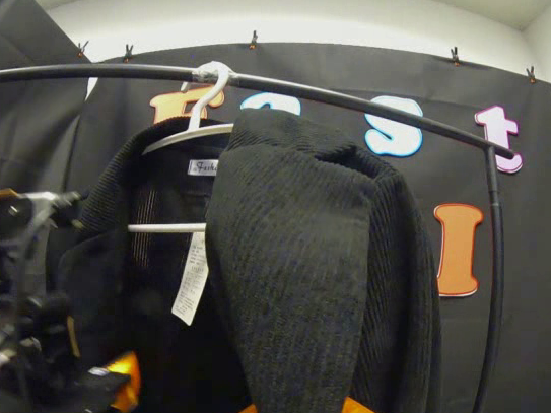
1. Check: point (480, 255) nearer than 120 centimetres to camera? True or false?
True.
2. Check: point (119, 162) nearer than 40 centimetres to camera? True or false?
True.
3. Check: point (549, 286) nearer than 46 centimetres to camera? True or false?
False.
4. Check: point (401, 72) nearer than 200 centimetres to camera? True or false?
True.
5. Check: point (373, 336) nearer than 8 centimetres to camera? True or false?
False.
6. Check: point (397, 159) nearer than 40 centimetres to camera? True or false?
False.
